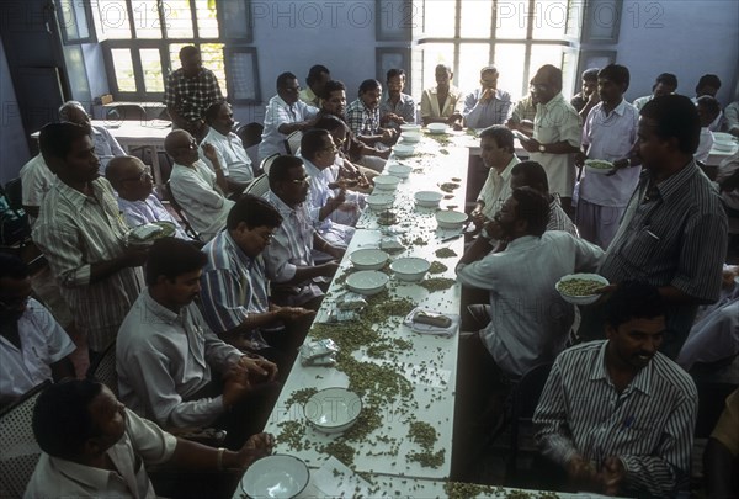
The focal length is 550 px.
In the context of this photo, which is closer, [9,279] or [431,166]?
[9,279]

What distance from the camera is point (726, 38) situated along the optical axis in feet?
23.2

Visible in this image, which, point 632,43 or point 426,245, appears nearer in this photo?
point 426,245

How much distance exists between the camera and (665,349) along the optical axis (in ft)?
9.20

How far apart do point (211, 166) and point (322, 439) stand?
136 inches

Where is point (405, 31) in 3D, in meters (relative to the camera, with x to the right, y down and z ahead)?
(0.50, -3.01, 7.57)

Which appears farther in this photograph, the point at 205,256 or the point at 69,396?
the point at 205,256

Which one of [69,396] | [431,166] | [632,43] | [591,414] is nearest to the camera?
[69,396]

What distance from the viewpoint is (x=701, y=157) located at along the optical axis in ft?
18.4

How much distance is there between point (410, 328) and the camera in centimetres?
276

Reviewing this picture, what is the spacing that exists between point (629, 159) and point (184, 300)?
3941mm

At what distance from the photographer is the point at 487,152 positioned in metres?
4.22

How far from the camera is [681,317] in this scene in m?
2.73

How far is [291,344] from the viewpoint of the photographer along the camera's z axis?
3.38m

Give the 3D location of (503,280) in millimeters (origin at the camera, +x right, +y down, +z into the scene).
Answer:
(690, 159, 2830)

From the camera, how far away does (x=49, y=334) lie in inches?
105

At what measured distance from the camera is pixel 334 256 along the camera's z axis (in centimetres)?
434

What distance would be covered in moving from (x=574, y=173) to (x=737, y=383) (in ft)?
8.42

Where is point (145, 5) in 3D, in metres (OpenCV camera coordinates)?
(-3.31, -3.61, 8.11)

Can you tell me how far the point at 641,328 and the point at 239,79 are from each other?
7.30 meters

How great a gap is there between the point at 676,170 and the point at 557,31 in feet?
20.1

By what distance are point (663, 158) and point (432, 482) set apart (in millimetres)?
1836

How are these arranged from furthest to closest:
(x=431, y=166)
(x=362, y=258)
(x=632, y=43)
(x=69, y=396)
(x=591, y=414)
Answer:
(x=632, y=43) → (x=431, y=166) → (x=362, y=258) → (x=591, y=414) → (x=69, y=396)
